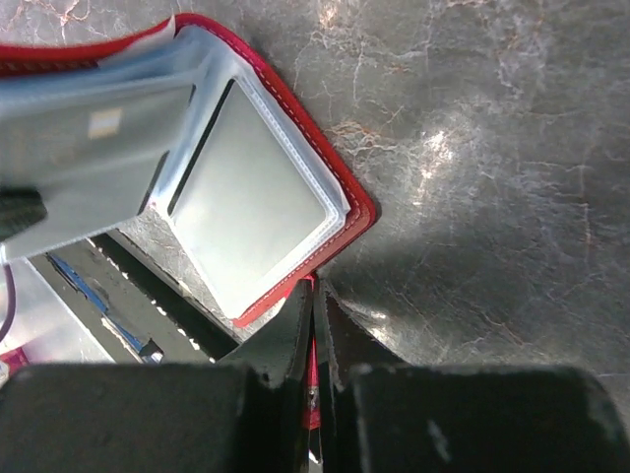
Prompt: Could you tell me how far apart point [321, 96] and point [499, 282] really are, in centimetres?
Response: 7.2

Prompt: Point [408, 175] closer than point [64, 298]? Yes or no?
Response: yes

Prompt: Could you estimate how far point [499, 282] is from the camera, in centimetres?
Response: 10.9

